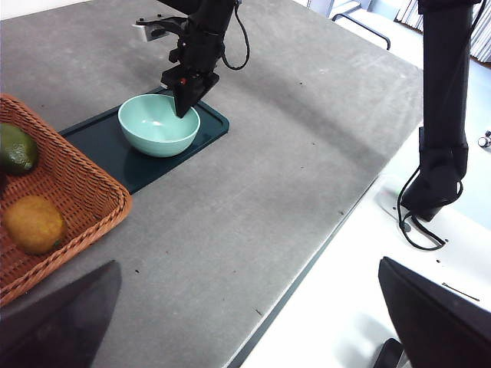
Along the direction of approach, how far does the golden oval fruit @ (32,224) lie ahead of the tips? 10 inches.
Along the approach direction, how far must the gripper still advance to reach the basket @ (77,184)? 13 inches.
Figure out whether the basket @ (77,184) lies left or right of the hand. Left.
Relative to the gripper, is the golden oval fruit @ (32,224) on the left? Yes.
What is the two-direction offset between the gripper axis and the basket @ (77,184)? Left by 9 inches, down by 4 inches.
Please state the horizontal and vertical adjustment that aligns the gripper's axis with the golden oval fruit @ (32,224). Left by 10 inches, down by 4 inches.
